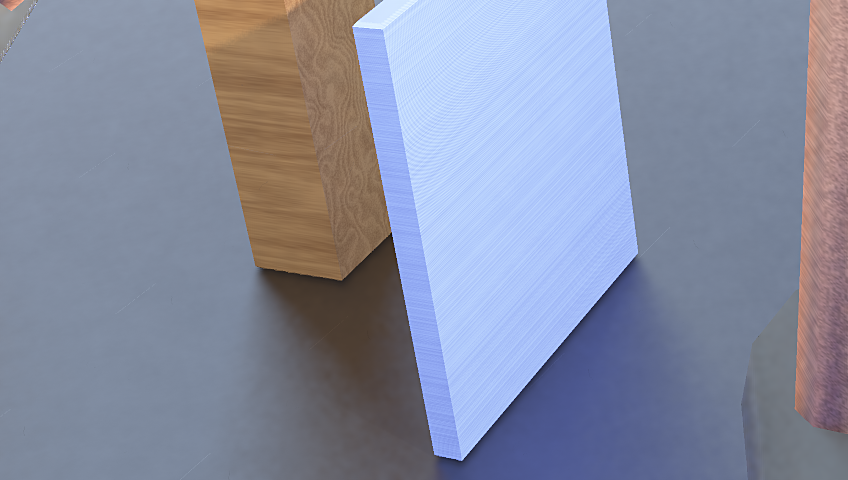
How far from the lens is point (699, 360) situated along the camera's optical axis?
231.9 centimetres

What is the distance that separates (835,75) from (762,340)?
129 millimetres

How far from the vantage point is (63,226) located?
2856 millimetres

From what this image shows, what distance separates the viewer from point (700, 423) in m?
2.215

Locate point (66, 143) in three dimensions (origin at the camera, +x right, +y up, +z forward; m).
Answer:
(-0.532, 0.144, 3.090)

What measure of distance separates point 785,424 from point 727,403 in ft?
5.639

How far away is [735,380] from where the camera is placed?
7.461 ft

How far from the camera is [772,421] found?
54.9 cm

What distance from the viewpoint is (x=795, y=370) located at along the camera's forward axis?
0.552 m

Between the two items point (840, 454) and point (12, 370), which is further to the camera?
point (12, 370)

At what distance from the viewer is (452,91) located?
210.2 cm

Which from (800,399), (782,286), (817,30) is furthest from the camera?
(782,286)

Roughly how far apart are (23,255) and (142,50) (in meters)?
0.650

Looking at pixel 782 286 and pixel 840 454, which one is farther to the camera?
pixel 782 286

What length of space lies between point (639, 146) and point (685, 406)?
623mm

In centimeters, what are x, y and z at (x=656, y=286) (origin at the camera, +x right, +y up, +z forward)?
(27.6, -5.5, 247.1)

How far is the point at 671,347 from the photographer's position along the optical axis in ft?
7.714

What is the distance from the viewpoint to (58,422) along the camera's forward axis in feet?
7.940

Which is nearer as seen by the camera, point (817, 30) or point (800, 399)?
point (817, 30)

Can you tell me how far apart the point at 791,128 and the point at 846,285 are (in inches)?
90.90

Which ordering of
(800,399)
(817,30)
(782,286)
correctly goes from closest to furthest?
(817,30) → (800,399) → (782,286)

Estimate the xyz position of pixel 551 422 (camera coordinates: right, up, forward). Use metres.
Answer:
(0.139, -0.199, 2.260)

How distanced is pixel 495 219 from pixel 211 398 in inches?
16.98
